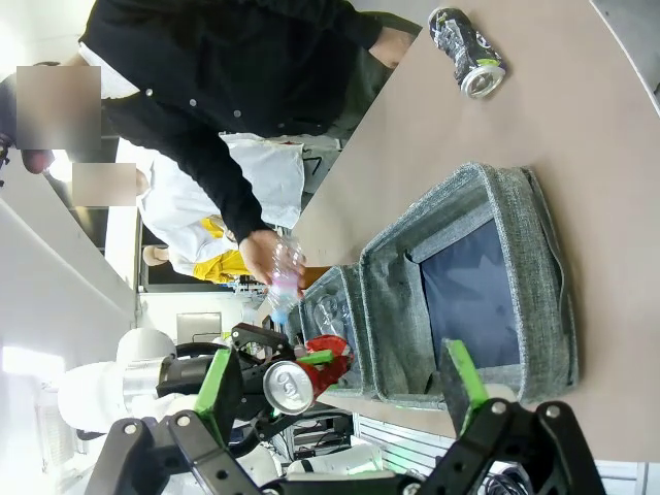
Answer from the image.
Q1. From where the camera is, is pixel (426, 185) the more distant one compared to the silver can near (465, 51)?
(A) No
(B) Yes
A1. (B)

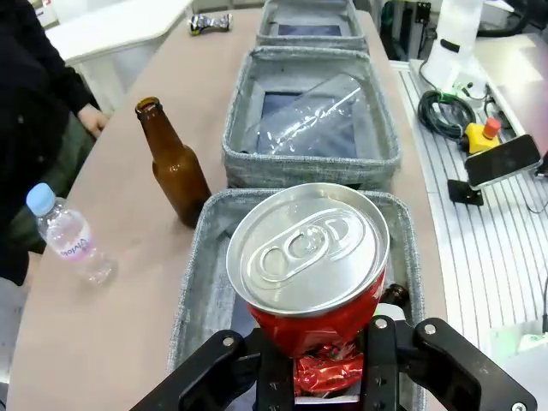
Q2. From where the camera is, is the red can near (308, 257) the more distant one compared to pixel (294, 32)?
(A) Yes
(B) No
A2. (B)

